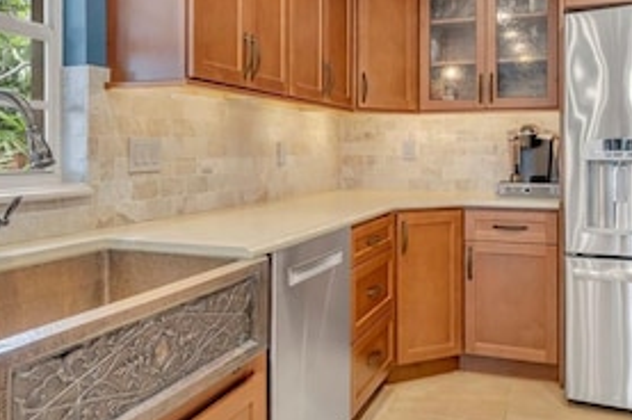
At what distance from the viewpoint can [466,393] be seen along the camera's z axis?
9.45 feet

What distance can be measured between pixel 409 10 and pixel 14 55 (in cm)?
215

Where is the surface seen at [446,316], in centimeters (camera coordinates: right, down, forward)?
(66, 51, 303)

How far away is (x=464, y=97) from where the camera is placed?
3.28 meters

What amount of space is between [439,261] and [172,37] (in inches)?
68.0

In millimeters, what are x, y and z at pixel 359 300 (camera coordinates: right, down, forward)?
(189, 352, 2483)

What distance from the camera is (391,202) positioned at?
2.98m

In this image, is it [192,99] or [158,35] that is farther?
[192,99]

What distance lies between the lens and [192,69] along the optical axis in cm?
190

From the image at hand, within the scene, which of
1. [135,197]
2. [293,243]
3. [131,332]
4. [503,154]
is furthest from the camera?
[503,154]

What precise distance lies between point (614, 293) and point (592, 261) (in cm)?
16

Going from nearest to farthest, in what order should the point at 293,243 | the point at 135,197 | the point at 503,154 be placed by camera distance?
the point at 293,243 < the point at 135,197 < the point at 503,154

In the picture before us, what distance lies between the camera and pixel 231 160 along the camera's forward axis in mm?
2687

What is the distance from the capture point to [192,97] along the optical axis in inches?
94.0

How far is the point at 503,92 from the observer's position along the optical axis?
3.20m

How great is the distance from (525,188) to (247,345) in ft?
6.81

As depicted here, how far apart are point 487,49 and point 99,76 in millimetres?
2116

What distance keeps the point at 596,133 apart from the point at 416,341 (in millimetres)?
1299

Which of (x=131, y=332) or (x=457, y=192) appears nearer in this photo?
(x=131, y=332)

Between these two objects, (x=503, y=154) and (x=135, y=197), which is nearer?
(x=135, y=197)

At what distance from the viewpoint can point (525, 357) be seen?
2966 mm

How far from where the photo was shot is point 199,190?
2.47m

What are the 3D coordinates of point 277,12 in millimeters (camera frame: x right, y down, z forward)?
(-151, -822, 2398)
